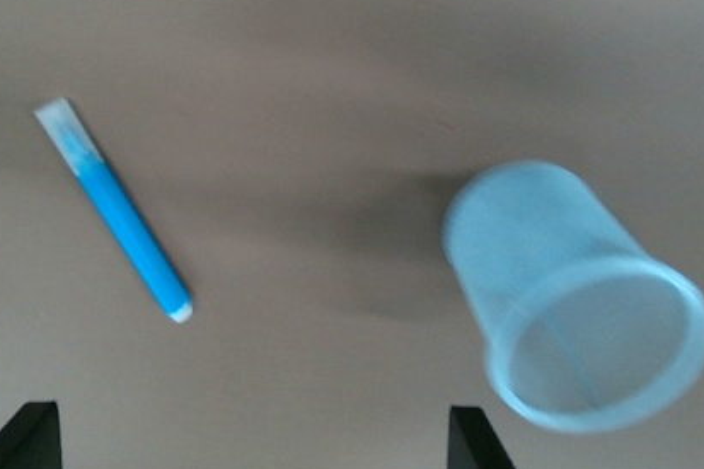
(1) Please estimate the real-world length of the pale blue cup, taking its longest visible dimension.
Solution: 129 mm
(2) How broad is the pale blue cup?
Solution: 84 mm
(3) What's the range from the camera to the marker @ 57,115?
Solution: 300 mm
(4) From this vantage point, how far off is the pale blue cup?
Solution: 289 mm
